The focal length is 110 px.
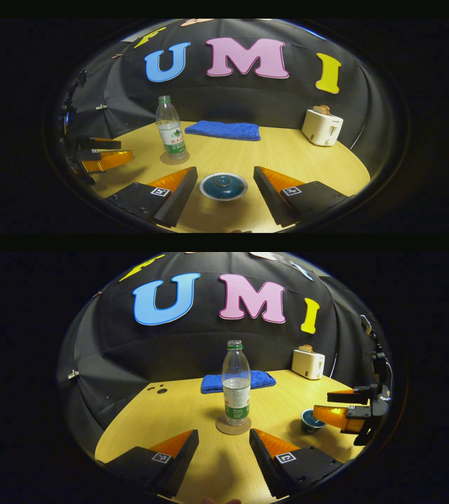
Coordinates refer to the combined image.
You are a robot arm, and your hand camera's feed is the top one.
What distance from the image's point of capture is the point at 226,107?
516mm

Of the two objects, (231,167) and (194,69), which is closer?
(231,167)

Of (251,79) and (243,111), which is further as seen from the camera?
(243,111)

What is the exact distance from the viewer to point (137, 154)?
0.888ft

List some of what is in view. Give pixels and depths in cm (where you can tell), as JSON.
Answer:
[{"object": "dark blue teacup", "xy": [223, 186]}, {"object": "bottle", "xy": [171, 132], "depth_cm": 22.4}]

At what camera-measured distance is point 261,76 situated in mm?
375

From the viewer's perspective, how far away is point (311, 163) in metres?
0.234

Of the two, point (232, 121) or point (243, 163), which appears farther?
point (232, 121)

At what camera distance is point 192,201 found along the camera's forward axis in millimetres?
149

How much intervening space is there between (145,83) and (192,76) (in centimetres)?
37.2

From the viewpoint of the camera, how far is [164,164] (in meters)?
0.247

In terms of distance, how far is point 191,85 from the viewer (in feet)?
1.524

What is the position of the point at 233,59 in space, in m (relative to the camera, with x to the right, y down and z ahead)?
(0.039, -0.375, 0.340)

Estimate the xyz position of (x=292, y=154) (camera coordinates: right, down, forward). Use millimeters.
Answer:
(227, 78, 297)

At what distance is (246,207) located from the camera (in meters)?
0.140

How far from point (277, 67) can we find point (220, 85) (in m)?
0.289

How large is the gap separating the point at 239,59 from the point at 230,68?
0.242 feet

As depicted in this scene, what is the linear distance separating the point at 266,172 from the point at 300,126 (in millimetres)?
528
